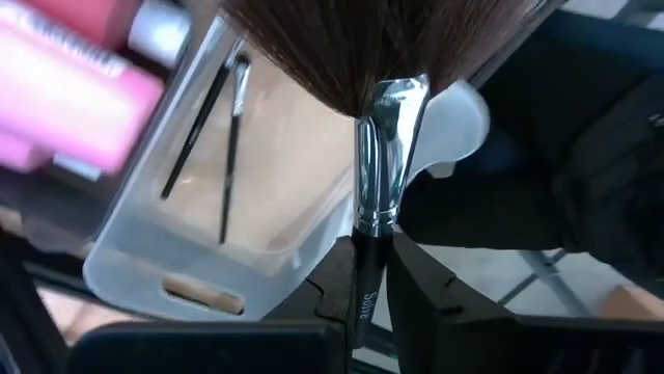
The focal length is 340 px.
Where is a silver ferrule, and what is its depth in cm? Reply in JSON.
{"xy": [388, 129], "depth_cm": 8.1}
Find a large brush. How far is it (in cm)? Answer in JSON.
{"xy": [375, 53], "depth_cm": 7.1}
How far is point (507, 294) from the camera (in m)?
1.772
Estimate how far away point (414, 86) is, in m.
0.076
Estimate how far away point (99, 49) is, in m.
0.141
